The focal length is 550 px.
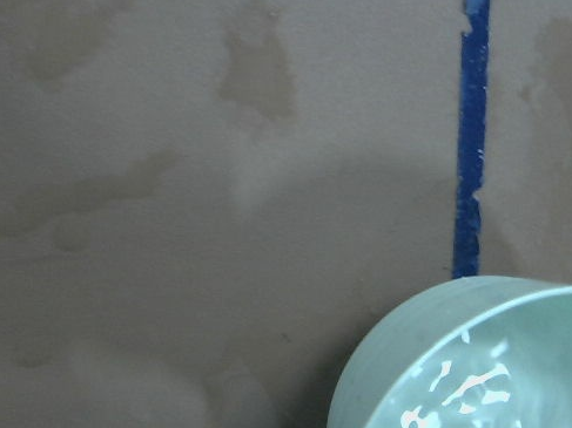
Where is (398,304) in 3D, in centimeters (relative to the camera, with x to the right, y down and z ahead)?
(3.9, 3.1, 19.1)

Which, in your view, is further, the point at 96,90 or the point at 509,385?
the point at 509,385

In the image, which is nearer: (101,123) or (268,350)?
(101,123)

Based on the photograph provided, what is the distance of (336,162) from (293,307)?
0.050m

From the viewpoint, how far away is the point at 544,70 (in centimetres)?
18.7

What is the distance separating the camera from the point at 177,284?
0.172 m

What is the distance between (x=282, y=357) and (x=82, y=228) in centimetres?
7.7

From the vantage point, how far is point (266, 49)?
0.165 metres

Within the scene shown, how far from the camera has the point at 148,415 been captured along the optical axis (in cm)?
17.8

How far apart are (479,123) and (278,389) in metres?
0.114

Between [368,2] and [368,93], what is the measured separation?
0.028 meters

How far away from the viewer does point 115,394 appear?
174mm

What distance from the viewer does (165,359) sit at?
0.176m

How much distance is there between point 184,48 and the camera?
15.9cm

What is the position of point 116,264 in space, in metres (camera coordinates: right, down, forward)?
(-0.051, 0.015, 0.167)

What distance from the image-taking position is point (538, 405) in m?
0.178

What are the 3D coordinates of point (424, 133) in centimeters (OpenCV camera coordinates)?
(4.6, -2.7, 18.1)

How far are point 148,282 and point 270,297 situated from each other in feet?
0.128

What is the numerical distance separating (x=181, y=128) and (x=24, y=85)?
44 millimetres

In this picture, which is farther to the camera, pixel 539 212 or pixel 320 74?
pixel 539 212

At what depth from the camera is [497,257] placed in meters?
0.195
